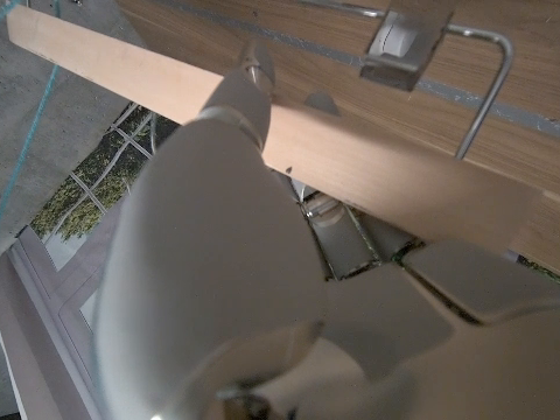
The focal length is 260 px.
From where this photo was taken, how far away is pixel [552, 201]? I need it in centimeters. I'd say 37 centimeters.
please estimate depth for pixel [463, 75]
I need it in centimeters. 32 centimeters or so.
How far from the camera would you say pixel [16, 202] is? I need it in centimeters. Maybe 82 centimeters.
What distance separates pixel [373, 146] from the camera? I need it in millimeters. Roughly 120 millimeters from the viewpoint.
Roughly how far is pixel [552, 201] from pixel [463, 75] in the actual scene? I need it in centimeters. I'd say 21 centimeters.
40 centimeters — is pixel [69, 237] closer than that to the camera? No
